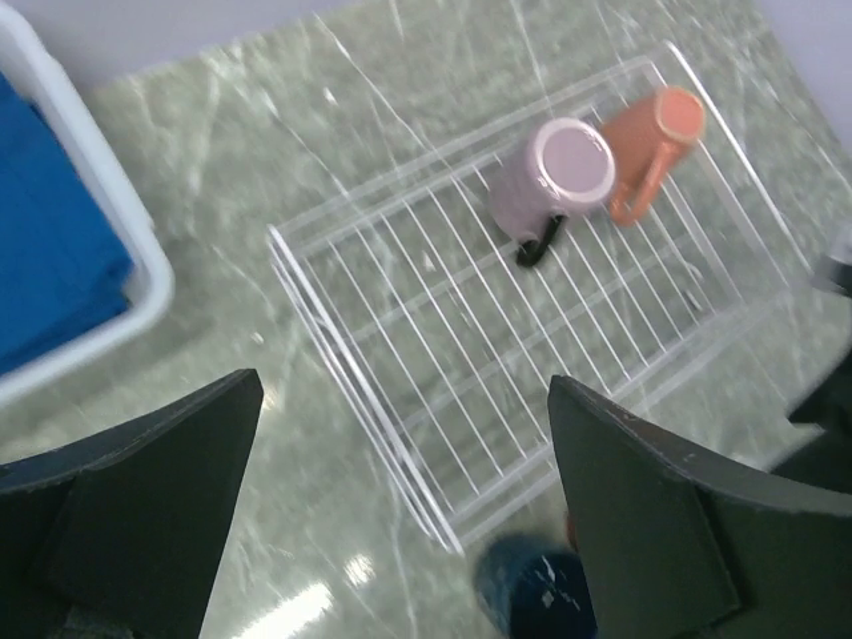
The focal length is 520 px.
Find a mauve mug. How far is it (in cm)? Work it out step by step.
Pixel: (557, 176)
Edges: (501, 228), (601, 136)
Size in the image = √((601 − 501)² + (228 − 136)²) = 136 px
Real size ≈ 12.1 cm
Depth = focal length × real size / size in the image = 520 × 12.1 / 136 = 46.3 cm
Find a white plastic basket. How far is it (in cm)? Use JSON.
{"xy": [36, 76], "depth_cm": 36.3}
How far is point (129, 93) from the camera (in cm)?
47.7
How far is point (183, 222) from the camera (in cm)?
46.8
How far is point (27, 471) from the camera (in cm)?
7.6
